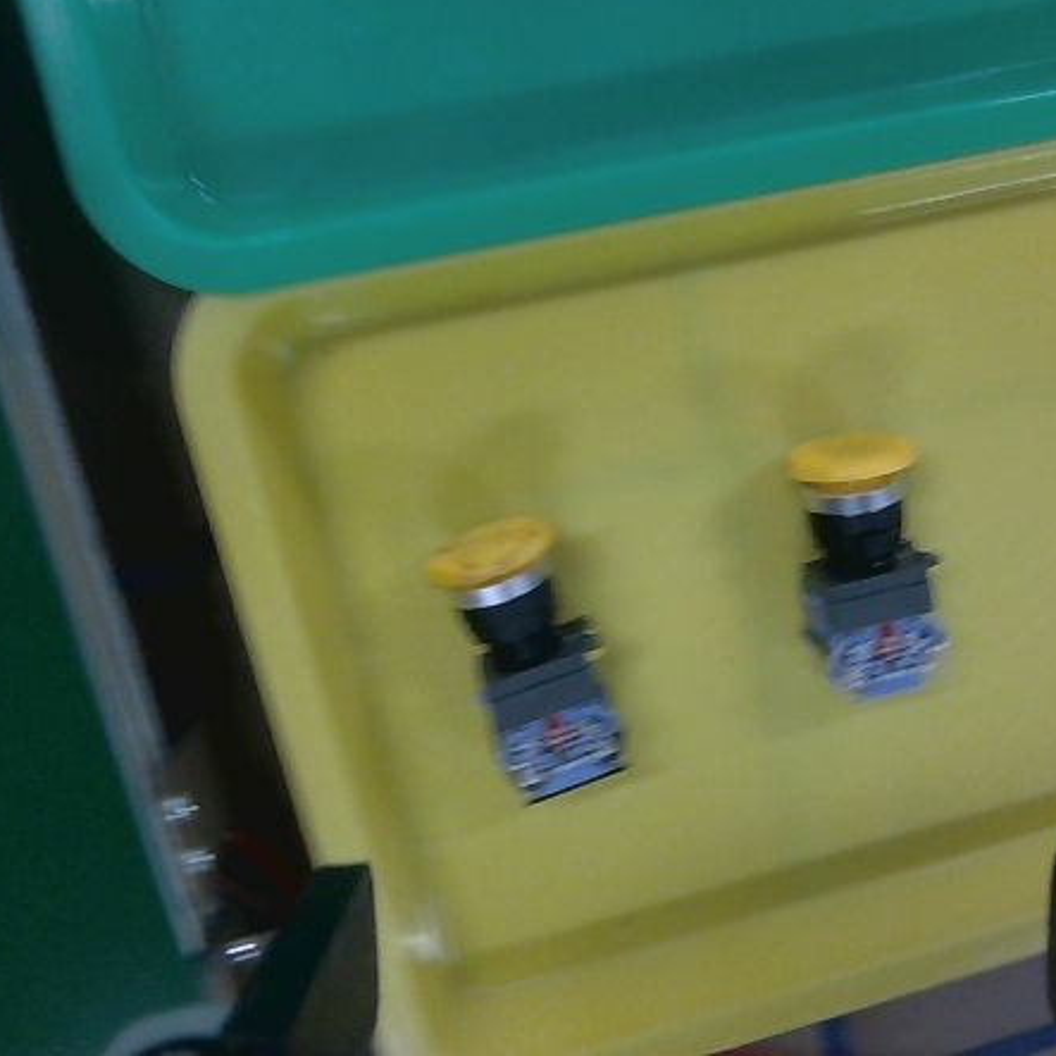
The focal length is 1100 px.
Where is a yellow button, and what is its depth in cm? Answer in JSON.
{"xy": [501, 549], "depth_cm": 30.1}
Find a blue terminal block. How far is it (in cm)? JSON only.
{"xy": [558, 733], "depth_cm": 31.1}
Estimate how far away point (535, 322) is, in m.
0.32
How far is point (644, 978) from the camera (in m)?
0.35
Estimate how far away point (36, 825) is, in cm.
25.3
